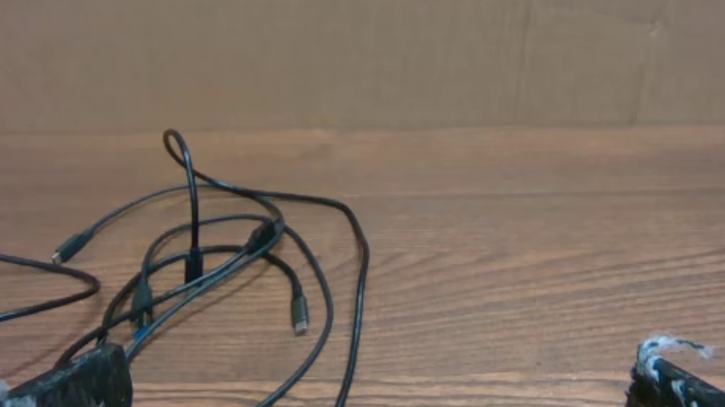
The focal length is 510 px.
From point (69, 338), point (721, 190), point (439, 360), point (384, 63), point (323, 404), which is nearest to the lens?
point (323, 404)

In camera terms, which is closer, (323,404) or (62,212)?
(323,404)

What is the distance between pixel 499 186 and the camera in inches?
19.26

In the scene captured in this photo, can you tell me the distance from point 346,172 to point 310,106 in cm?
12.2

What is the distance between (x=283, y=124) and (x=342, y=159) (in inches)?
4.43

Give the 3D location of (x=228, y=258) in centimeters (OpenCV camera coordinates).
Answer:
(-10.4, 4.3, 40.7)

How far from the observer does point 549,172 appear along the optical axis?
20.10 inches

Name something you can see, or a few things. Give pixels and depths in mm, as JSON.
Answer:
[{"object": "cardboard wall", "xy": [433, 22], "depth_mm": 548}]

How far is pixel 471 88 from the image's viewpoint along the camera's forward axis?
58.7 centimetres

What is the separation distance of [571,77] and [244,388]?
1.593 ft

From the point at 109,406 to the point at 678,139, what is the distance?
2.082 feet

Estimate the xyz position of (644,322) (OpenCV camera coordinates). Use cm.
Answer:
(18.6, 7.9, 32.7)

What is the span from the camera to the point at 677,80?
0.575 metres

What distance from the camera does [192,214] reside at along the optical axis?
43.4cm

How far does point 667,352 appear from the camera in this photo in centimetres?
30.6

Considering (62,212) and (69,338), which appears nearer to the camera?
(69,338)

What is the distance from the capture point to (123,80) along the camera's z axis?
0.598m

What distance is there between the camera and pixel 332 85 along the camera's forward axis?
1.935 feet
